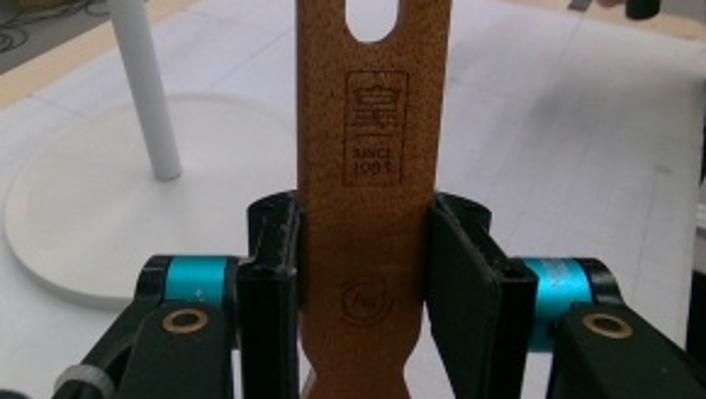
In this image, the depth of the spatula at pixel [368, 164] is roughly 0.095 m.
Of the spot at [595, 25] and the spot at [208, 268], the shallower in depth is the spot at [208, 268].
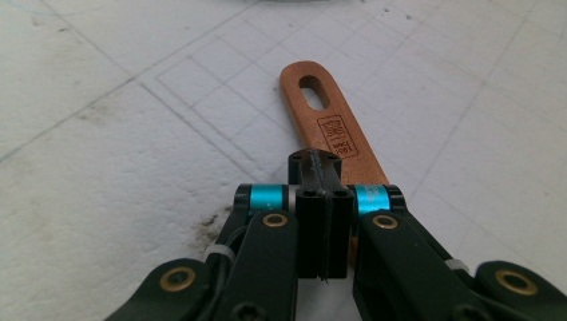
In this image, the depth of the spot at [72, 274] is roughly 0.088 m.
Of the spot at [536, 240] and the spot at [268, 191], the shallower in depth is the spot at [268, 191].
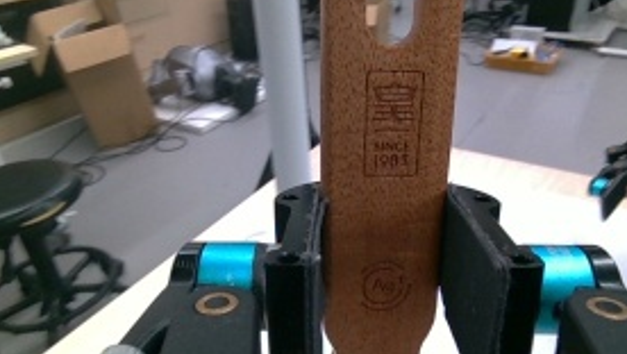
In this image, the depth of the wooden spatula at pixel [382, 212] is roughly 0.096 m.
Of the spot at [507, 98] and the spot at [166, 1], the shallower in depth is the spot at [507, 98].
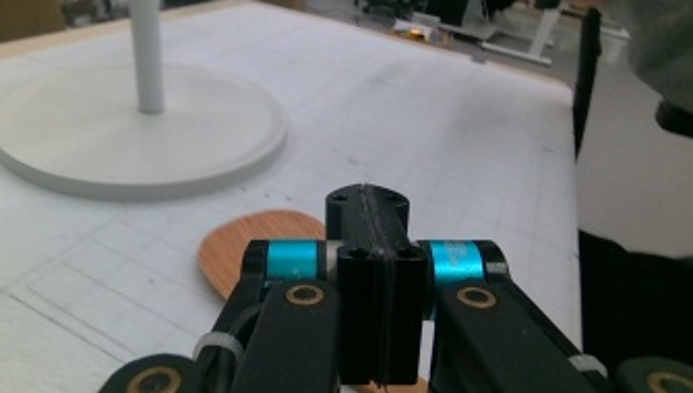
In this image, the depth of the stand at pixel [139, 129] is roughly 0.304 m.
Of the spatula at pixel [232, 249] and the spot at [613, 127], the shallower in depth is the spatula at pixel [232, 249].
